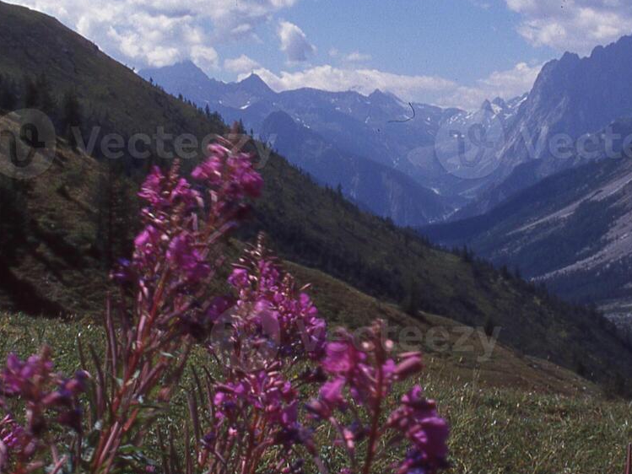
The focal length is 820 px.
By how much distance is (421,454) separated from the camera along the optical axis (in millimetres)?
1890

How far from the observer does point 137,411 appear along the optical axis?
233cm

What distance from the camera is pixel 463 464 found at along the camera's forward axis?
928 centimetres

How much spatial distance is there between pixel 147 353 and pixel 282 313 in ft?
3.03

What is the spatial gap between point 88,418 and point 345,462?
222 inches

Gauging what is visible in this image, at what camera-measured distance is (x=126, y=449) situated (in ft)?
7.97

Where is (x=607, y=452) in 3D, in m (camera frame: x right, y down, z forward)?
(3.90, 2.88, 11.56)

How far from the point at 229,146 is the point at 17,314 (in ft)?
59.2

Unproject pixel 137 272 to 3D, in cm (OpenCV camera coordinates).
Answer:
(-55, 11, 250)

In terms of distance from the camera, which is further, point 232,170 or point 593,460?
point 593,460

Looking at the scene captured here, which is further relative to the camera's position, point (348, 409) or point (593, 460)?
point (593, 460)

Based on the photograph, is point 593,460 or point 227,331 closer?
point 227,331

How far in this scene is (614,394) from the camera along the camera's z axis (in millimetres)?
51526

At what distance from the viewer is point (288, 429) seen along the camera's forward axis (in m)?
2.57

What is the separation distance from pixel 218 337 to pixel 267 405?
272 mm

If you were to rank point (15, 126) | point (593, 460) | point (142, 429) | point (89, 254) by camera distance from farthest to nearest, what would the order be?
point (15, 126) → point (89, 254) → point (593, 460) → point (142, 429)

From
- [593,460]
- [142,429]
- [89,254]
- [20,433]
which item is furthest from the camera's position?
[89,254]

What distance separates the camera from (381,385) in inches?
75.3

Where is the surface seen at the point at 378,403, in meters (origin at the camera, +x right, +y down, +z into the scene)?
(0.14, 0.37, 1.90)

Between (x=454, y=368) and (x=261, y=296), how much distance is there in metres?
31.2

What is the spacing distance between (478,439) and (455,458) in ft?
4.46

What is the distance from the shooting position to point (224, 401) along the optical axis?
2.88 metres

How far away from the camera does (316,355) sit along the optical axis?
299 cm
